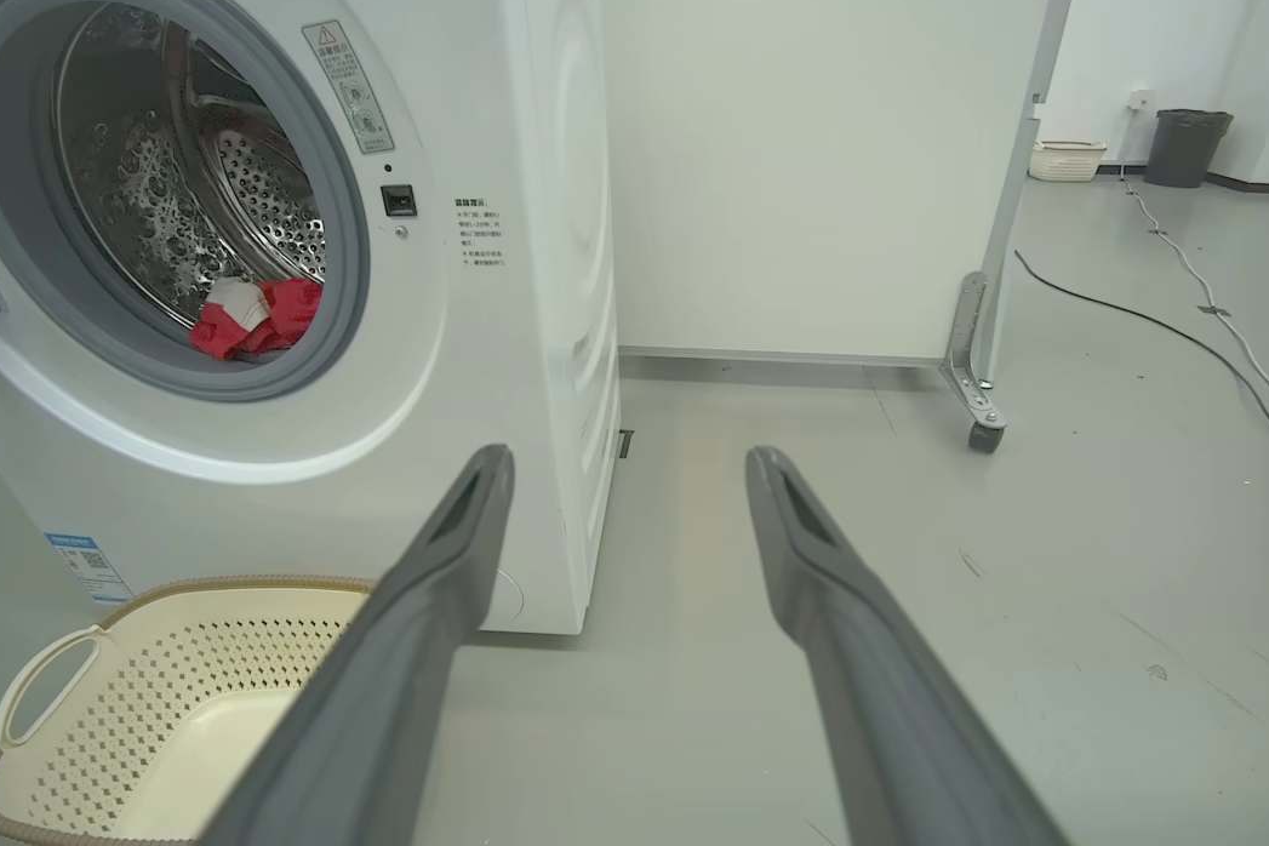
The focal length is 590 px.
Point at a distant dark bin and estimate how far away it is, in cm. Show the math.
Location: (1187, 146)
Endpoints: (1152, 139), (1214, 154)
Apparent size = sqrt((1214 - 1152)^2 + (154 - 139)^2) = 64 px
Real size ≈ 24.5 cm
Distance = focal length * real size / apparent size = 590 * 24.5 / 64 = 225.9 cm
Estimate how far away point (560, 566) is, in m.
0.554
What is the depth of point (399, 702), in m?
0.062
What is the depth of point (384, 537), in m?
0.552
